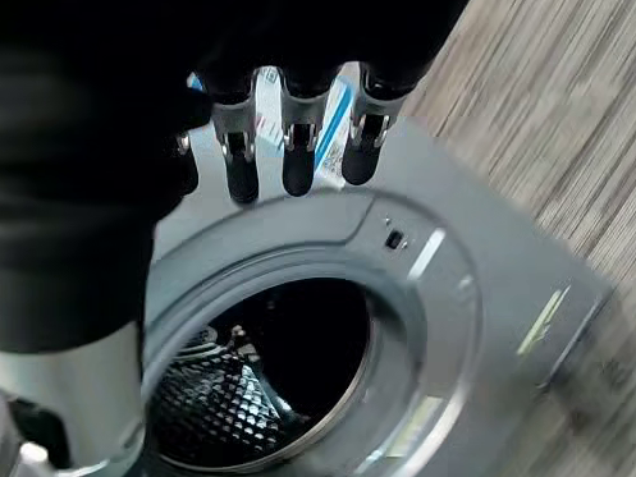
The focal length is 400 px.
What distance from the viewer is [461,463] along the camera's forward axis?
0.52 metres

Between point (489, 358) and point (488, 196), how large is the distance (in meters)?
0.20

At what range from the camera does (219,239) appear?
28.2 centimetres

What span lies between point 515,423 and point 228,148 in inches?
22.12

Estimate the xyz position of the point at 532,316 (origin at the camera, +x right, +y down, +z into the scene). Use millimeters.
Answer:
(240, 90, 487)

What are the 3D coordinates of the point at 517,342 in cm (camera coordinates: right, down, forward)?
(22.7, 12.1, 49.0)

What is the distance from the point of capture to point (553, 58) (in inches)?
31.82

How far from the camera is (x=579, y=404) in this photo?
60.2 cm

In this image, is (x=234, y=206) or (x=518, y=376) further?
(x=518, y=376)

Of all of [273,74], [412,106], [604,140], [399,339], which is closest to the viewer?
[273,74]

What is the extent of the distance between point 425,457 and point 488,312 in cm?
19.2

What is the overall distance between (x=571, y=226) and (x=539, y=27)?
0.40m

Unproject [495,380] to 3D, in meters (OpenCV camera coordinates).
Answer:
(0.208, 0.169, 0.495)

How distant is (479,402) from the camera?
49.4 centimetres

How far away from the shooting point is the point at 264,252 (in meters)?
0.30

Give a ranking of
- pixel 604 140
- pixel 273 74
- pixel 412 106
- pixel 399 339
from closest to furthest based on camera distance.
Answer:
pixel 273 74 < pixel 399 339 < pixel 604 140 < pixel 412 106

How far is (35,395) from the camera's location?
0.06 m

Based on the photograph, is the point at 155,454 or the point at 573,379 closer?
the point at 155,454

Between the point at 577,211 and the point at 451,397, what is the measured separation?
0.39 m

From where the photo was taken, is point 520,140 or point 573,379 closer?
point 573,379

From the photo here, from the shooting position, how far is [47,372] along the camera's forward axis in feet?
0.19

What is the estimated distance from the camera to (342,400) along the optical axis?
472 millimetres

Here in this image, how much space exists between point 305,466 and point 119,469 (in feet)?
1.44
